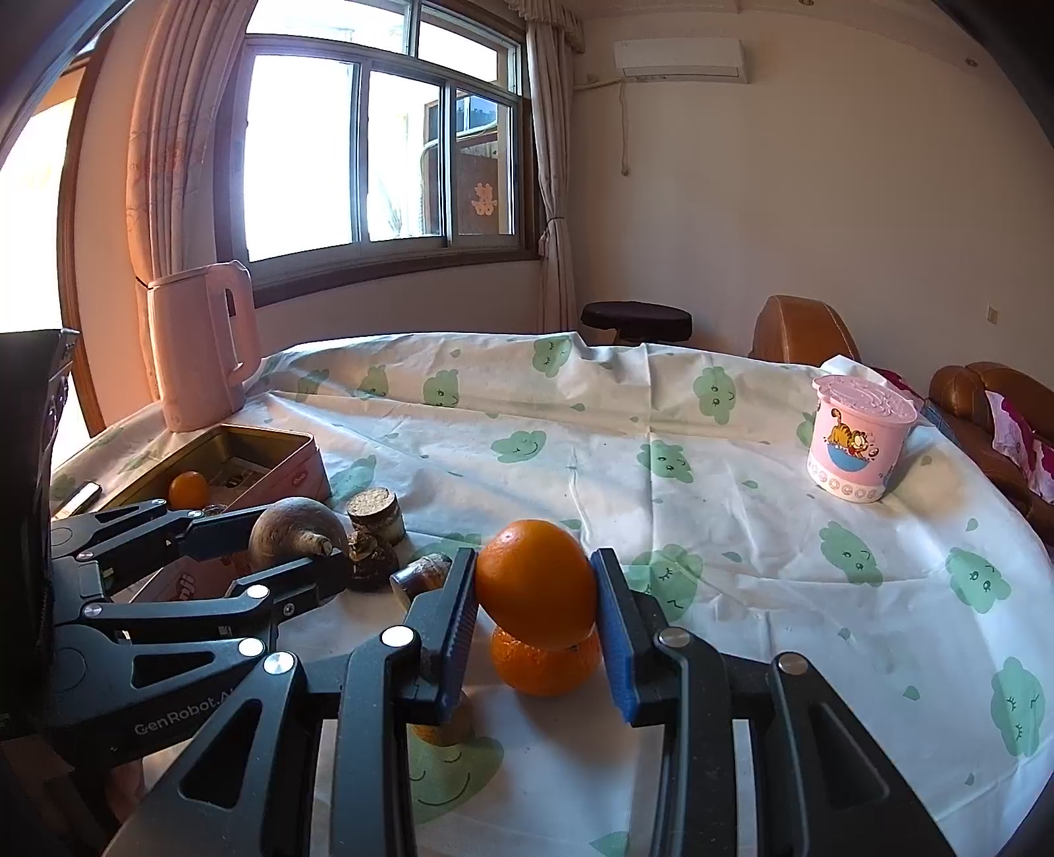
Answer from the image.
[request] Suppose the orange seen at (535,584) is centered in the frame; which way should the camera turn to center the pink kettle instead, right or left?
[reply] Left
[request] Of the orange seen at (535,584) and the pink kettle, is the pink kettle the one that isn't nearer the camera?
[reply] Yes
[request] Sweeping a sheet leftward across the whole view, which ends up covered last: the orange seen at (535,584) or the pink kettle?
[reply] The pink kettle
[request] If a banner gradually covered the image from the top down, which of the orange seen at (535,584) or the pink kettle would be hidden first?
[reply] The pink kettle
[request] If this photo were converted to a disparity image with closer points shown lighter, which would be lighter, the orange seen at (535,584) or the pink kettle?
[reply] The orange
